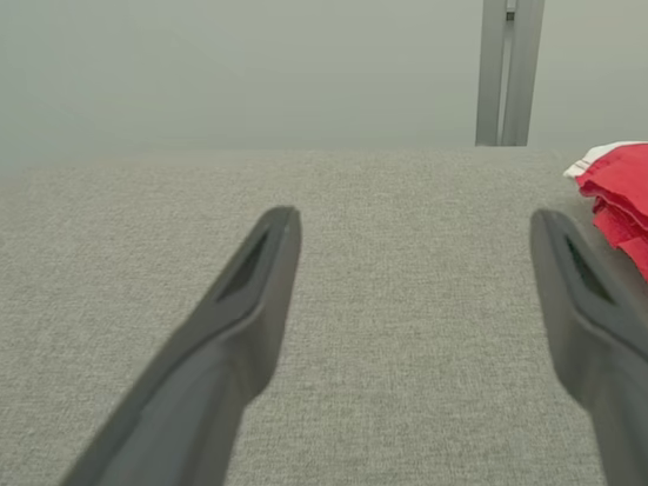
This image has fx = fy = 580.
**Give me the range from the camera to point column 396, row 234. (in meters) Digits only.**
0.371

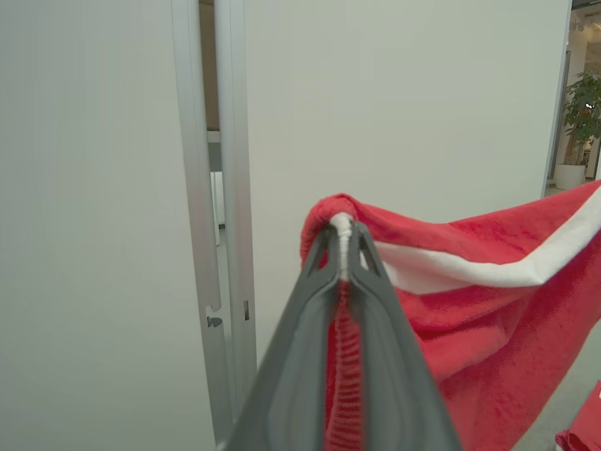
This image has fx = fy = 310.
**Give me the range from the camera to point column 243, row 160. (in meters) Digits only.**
0.445

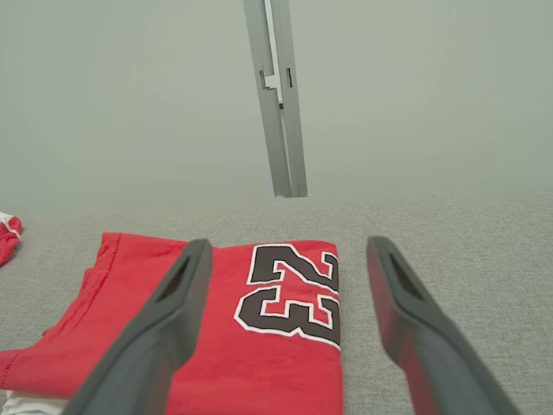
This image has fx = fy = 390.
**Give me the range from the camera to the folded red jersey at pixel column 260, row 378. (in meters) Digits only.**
0.220

